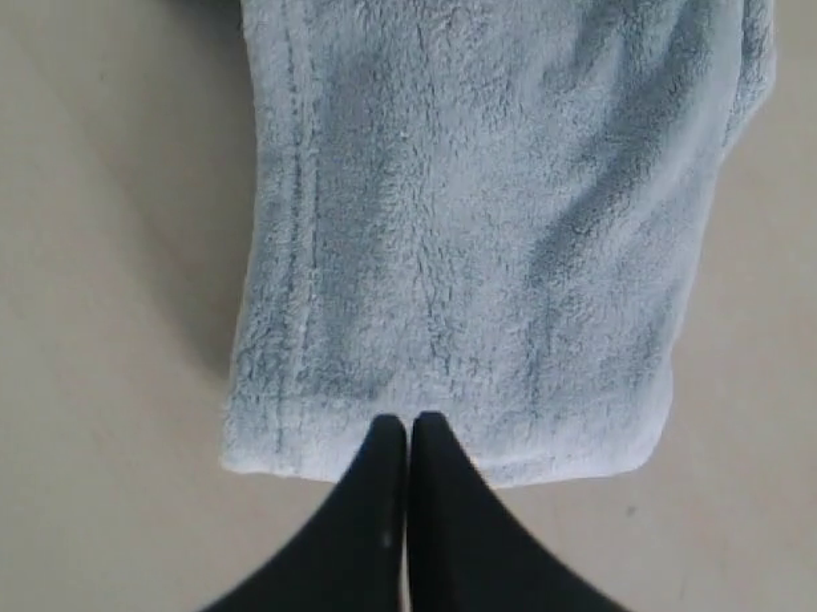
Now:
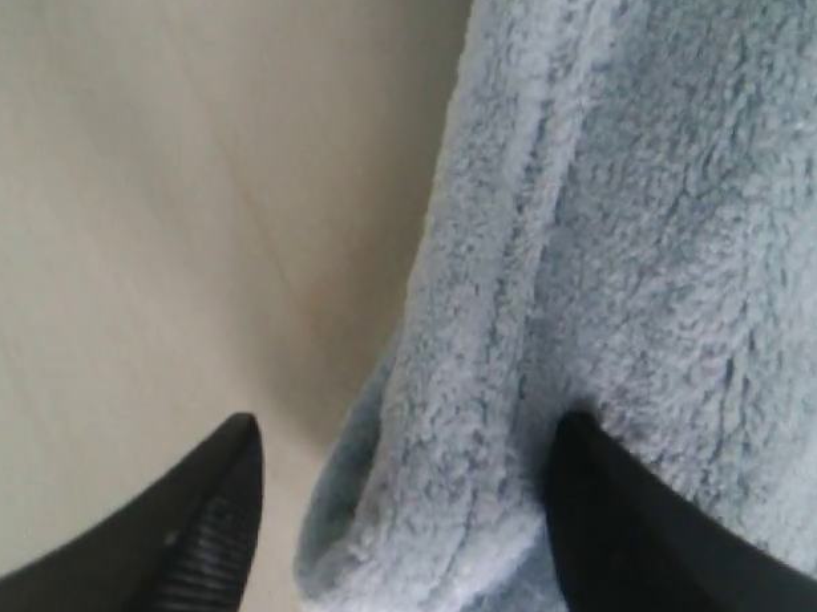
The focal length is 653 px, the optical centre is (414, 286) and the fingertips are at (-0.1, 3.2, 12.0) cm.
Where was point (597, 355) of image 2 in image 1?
[355, 277]
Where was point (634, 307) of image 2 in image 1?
[364, 244]
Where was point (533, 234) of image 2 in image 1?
[305, 225]
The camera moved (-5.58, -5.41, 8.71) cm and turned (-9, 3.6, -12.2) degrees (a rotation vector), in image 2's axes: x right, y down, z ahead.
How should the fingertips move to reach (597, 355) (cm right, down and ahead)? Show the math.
Match in image 1: (355, 277)
Lens distortion: small
Corrected for the turn = (355, 277) rotated by (9, -3.6, 12.2) degrees = (327, 157)
Disparity in x = 327 - 597 = -270 px
Pixels from centre = 327 - 414 = -87 px
Depth = (focal length × move right - pixels from centre × move ahead) / disparity = (653 × (-5.58) - (-87) × 8.71) / (-270) = (-3643.74 - (-757.77)) / (-270) = -2885.97 / (-270) = 10.7 cm
Right of the camera = (x - centre x) × depth / focal length = (597 - 414) × 10.7 / 653 = 3.0 cm
Down from the camera = (y - centre y) × depth / focal length = (355 - 286) × 10.7 / 653 = 1.1 cm
Offset = (right, down, depth) - fingertips = (3.0, 1.1, 10.7) - (-0.1, 3.2, 12.0) = (3.1, -2.1, -1.3) cm
Between the fingers? no
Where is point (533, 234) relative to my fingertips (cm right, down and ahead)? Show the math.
Match in image 1: (305, 225)
Lens distortion: small
Corrected for the turn = (305, 225) rotated by (9, -3.6, 12.2) degrees = (286, 91)
Disparity in x = 286 - 533 = -247 px
Pixels from centre = 286 - 414 = -128 px
Depth = (focal length × move right - pixels from centre × move ahead) / disparity = (653 × (-5.58) - (-128) × 8.71) / (-247) = (-3643.74 - (-1114.88)) / (-247) = -2528.86 / (-247) = 10.2 cm
Right of the camera = (x - centre x) × depth / focal length = (533 - 414) × 10.2 / 653 = 1.9 cm
Down from the camera = (y - centre y) × depth / focal length = (234 - 286) × 10.2 / 653 = -0.8 cm
Offset = (right, down, depth) - fingertips = (1.9, -0.8, 10.2) - (-0.1, 3.2, 12.0) = (2.0, -4.0, -1.8) cm
Between the fingers? no
